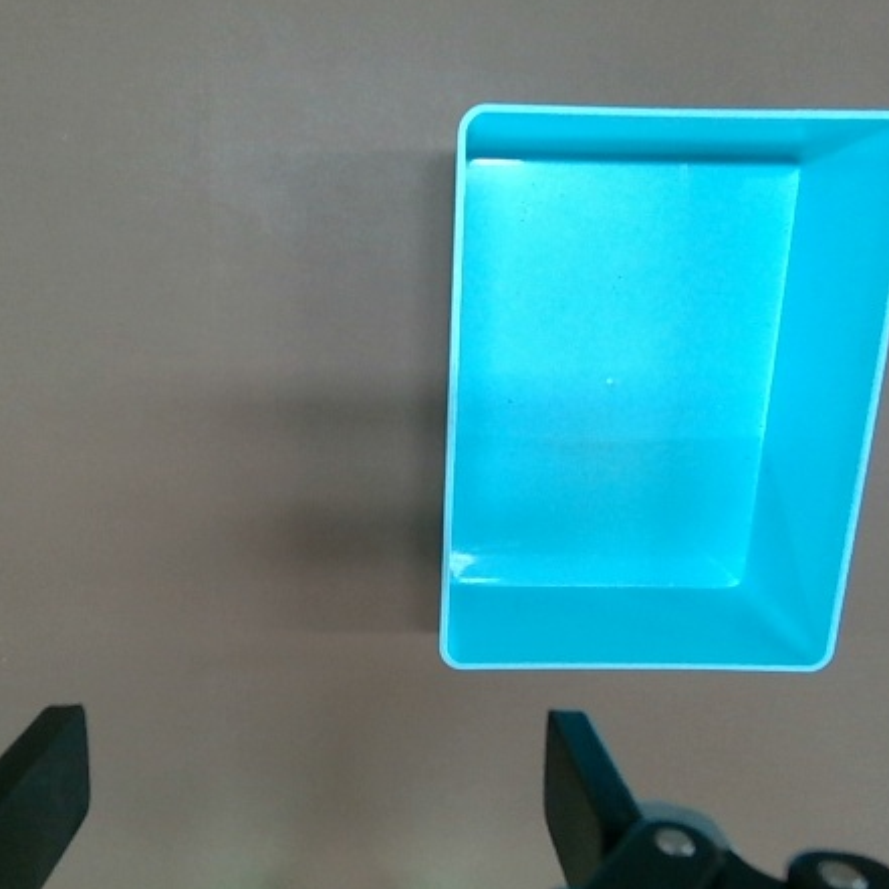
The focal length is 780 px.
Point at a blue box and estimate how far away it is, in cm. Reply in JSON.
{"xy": [829, 404], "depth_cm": 46.6}
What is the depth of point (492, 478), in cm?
54.9
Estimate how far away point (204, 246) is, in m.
0.514
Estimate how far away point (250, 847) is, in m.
0.625
